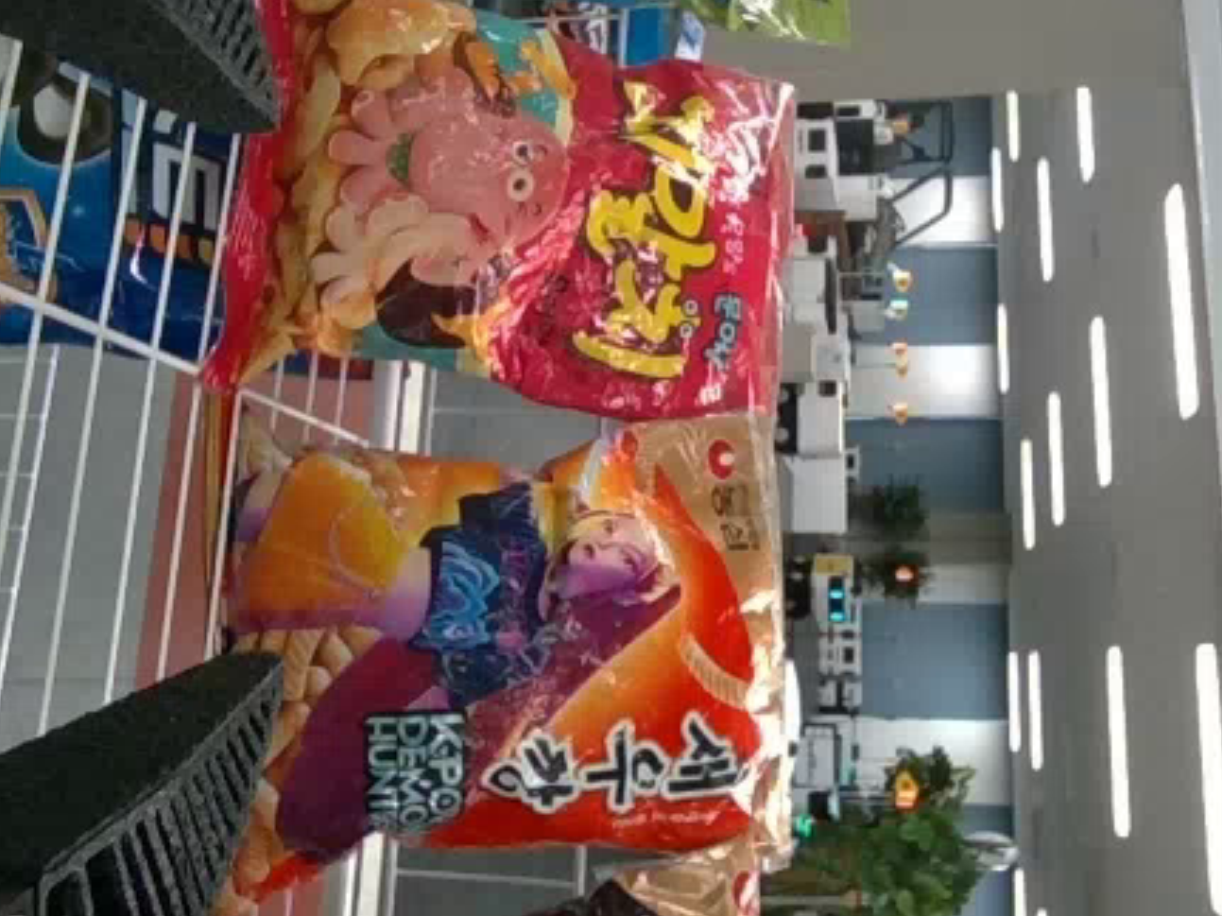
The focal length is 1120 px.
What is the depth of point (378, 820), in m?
0.348
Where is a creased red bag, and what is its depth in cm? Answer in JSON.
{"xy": [480, 197], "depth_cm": 37.7}
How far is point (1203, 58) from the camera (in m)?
0.463
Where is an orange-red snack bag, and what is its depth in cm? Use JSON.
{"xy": [528, 656], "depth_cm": 35.8}
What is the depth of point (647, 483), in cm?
39.9
